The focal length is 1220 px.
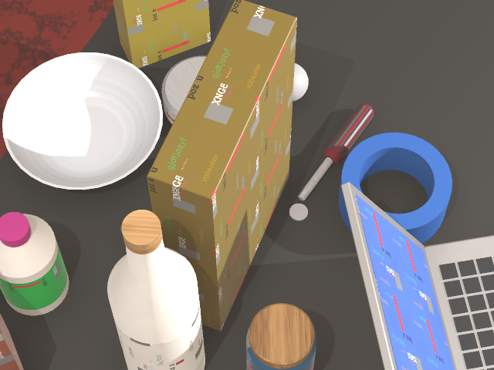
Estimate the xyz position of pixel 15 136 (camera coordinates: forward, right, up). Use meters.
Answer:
(1.283, -0.242, 0.051)

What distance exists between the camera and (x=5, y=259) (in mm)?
1129

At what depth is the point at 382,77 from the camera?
1347mm

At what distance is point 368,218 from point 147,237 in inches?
9.86

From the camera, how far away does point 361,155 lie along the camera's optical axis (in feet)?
4.091

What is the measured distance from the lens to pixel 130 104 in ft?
4.324

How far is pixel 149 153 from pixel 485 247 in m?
0.356

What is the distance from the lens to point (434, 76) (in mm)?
1347

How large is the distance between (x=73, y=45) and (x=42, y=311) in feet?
3.743

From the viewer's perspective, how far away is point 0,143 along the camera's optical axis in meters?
2.183

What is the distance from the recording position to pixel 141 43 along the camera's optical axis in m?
1.316

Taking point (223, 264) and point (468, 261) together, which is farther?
point (468, 261)

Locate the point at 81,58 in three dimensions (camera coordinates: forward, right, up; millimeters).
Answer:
(1317, -178, 137)

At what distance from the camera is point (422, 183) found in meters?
1.282

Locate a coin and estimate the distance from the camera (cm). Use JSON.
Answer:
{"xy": [298, 212], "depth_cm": 126.8}

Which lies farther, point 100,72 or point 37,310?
point 100,72

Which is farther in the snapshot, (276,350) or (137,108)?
(137,108)

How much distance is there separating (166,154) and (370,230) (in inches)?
8.52
